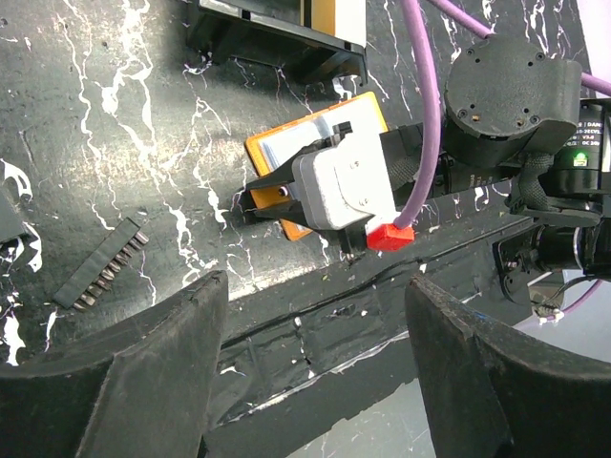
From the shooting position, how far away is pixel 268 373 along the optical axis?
380 mm

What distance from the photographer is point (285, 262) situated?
0.393 metres

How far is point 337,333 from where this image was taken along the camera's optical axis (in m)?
0.418

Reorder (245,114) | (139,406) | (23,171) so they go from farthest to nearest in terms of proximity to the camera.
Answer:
(245,114), (23,171), (139,406)

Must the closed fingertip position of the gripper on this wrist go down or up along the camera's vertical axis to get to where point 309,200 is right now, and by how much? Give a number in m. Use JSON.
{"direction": "up", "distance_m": 0.034}

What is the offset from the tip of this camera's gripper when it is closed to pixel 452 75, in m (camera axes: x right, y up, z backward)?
(0.077, 0.103, -0.072)

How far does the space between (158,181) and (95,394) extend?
0.298 metres

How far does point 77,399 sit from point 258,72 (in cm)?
37.2

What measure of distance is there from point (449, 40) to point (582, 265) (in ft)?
1.095

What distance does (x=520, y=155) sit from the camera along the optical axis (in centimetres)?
25.0

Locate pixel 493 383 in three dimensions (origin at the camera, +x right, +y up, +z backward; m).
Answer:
(0.034, -0.028, -0.073)

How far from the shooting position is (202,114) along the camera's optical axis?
1.195 feet

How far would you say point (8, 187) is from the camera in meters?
0.296

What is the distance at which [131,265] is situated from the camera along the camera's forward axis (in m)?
0.330

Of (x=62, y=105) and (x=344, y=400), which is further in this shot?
(x=344, y=400)

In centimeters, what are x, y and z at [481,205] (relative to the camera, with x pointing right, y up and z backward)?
(23.1, 3.1, -53.1)

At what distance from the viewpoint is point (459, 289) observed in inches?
19.85

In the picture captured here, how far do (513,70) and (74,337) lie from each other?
0.340m

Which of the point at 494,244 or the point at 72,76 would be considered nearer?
the point at 72,76

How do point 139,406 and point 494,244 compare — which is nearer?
point 139,406

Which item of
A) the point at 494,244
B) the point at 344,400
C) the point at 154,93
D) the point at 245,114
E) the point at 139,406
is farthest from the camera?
the point at 494,244

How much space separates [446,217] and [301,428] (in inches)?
11.50

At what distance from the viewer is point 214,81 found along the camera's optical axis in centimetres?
37.1

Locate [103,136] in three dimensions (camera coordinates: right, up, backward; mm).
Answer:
(-157, 72, -326)

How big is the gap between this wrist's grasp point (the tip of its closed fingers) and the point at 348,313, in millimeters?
288

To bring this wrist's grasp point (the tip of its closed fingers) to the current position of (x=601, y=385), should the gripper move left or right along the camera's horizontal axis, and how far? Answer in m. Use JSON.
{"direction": "right", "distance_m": 0.030}

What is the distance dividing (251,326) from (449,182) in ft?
0.698
